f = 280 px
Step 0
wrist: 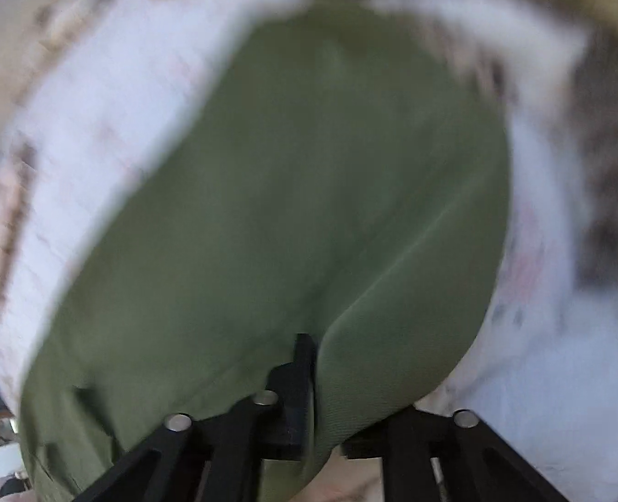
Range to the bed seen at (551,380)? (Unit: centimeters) 9.2 cm from the camera.
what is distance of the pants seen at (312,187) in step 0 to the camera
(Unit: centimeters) The pants seen at (312,187) in step 0 sits about 14.5 cm away.
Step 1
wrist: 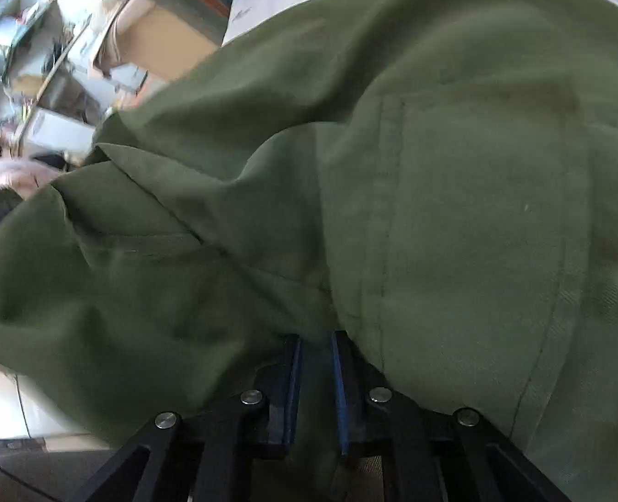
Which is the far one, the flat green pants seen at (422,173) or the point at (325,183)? The point at (325,183) is deeper.
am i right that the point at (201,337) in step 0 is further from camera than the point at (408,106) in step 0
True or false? true
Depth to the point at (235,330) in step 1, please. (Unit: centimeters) I'd estimate 11.0 cm.
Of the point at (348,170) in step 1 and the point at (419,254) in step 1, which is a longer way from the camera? The point at (348,170) in step 1, it's more distant.
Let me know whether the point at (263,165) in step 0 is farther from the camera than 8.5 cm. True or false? true
